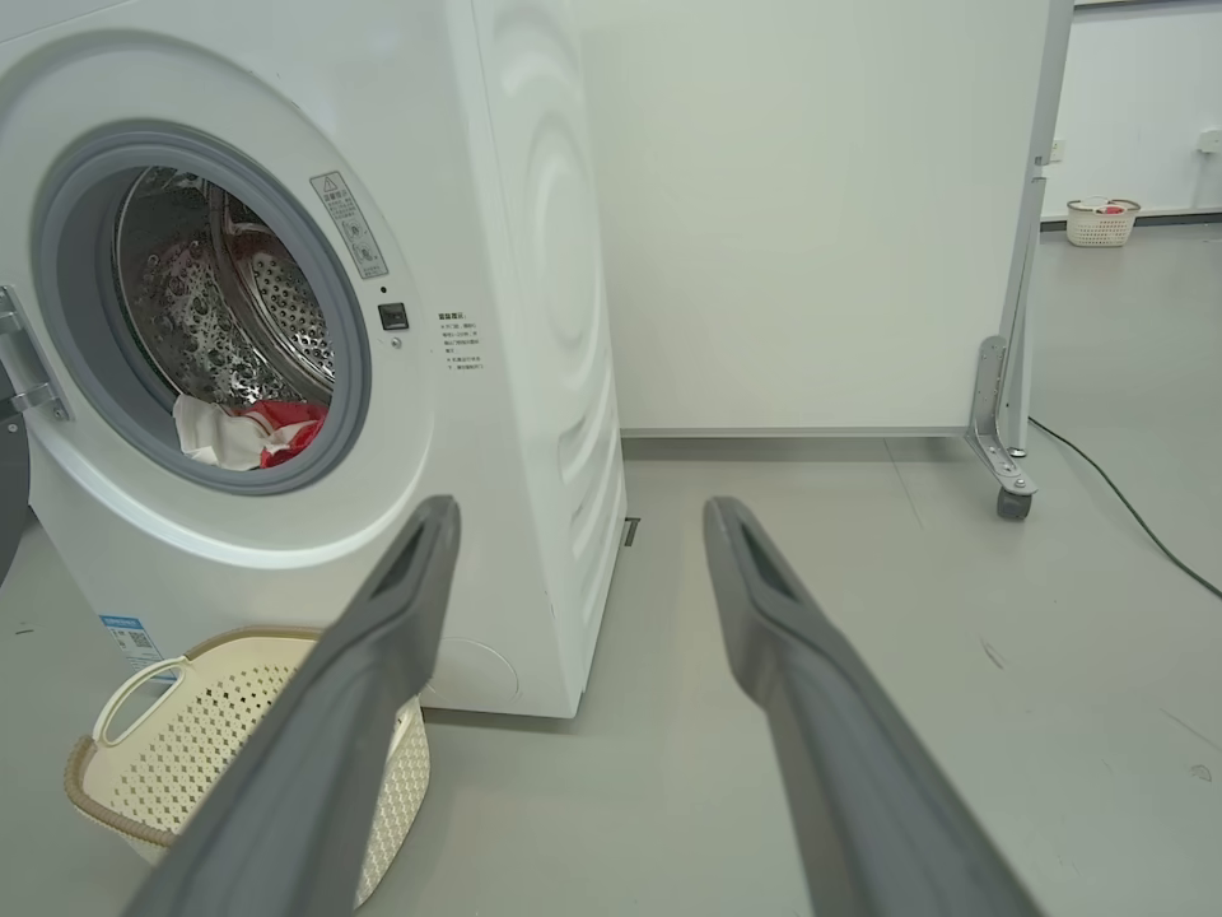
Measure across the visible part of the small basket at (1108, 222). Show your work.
True span ≈ 24.4 cm
Edges: (1067, 222), (1134, 222)
Span in pixels = 1134 − 1067 = 67 px
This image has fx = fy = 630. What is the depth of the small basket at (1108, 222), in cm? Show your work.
Depth = focal length × true span / span in pixels = 630 × 24.4 / 67 = 229.4 cm
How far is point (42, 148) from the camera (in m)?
0.496
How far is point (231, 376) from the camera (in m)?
0.751
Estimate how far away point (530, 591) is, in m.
0.605
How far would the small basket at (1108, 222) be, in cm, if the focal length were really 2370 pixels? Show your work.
Depth = focal length × true span / span in pixels = 2370 × 24.4 / 67 = 863.1 cm
